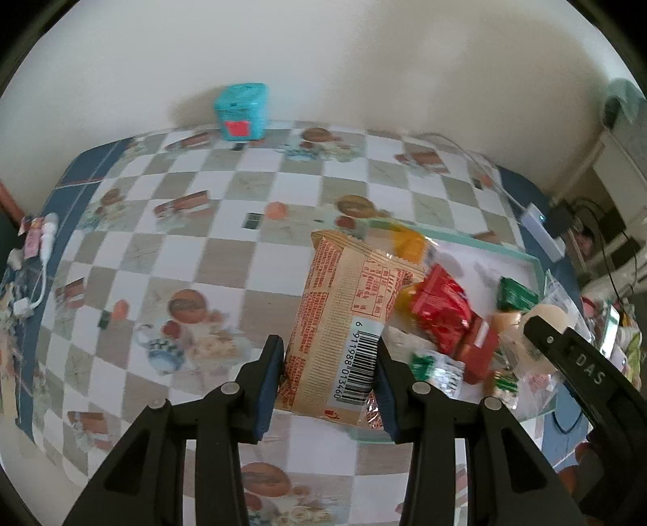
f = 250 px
**how far away is the surface at x=365, y=353 from the camera in this shot**
92mm

**please estimate depth for the surface at x=430, y=278**
235mm

**What's the depth of the surface at x=294, y=187 in this frame?**
328mm

